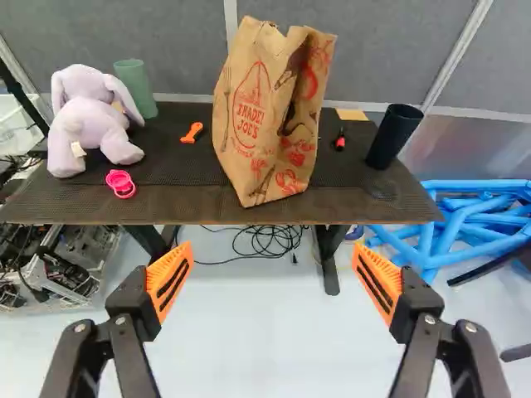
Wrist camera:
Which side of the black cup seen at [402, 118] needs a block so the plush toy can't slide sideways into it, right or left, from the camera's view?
left
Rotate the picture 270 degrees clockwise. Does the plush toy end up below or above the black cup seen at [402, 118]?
below
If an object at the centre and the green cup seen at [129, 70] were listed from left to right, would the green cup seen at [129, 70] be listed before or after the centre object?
before
